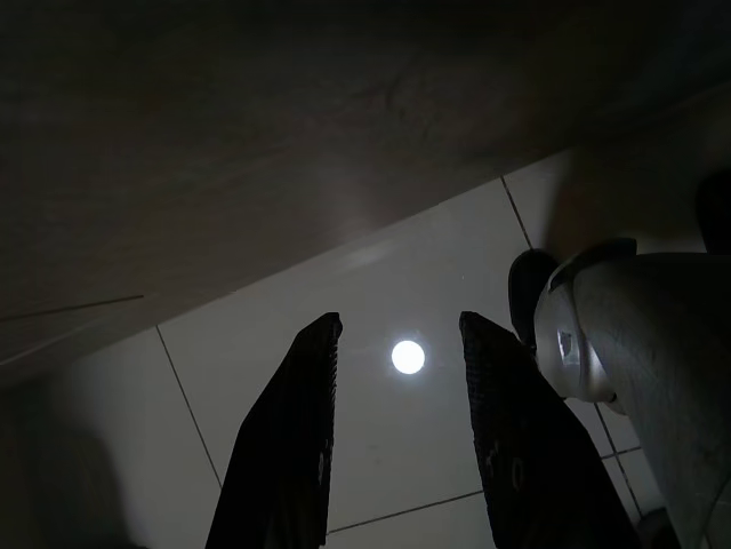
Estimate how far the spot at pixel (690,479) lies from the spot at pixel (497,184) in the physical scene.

They're about 51.3cm apart.

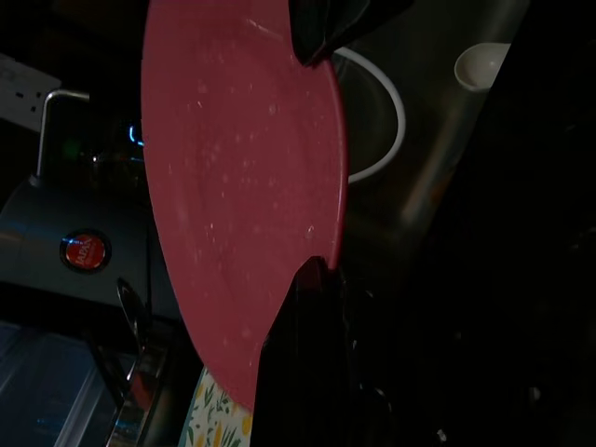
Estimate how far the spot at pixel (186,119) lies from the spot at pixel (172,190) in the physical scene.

They're about 4.9cm apart.

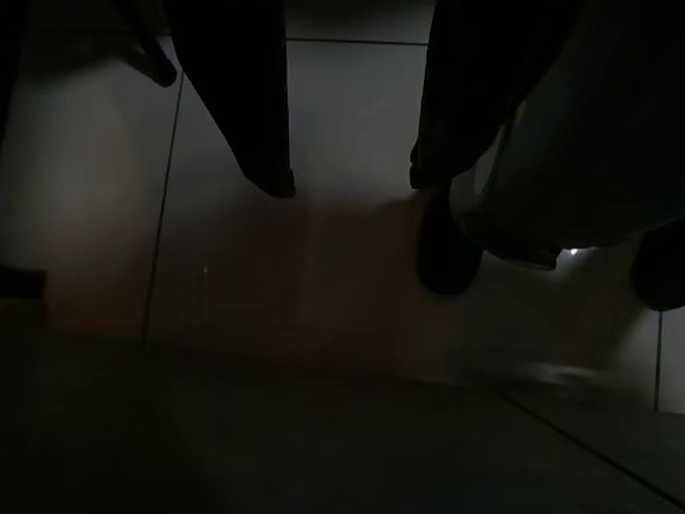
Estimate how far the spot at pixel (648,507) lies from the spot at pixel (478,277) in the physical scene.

They're about 46.0cm apart.

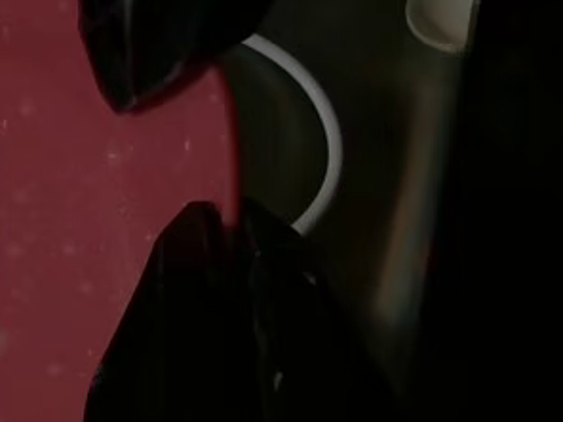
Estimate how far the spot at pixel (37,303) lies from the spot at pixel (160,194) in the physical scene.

They're about 5.8cm apart.

